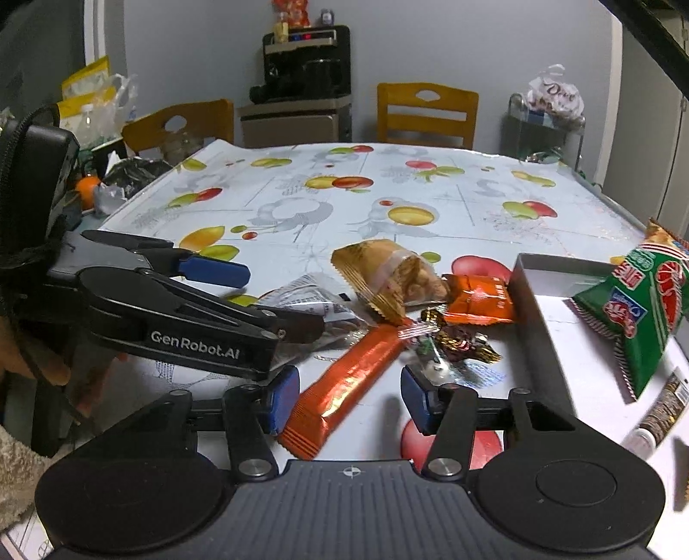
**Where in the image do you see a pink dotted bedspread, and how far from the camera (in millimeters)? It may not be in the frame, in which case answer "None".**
None

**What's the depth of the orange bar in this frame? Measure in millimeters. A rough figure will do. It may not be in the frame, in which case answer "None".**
171 mm.

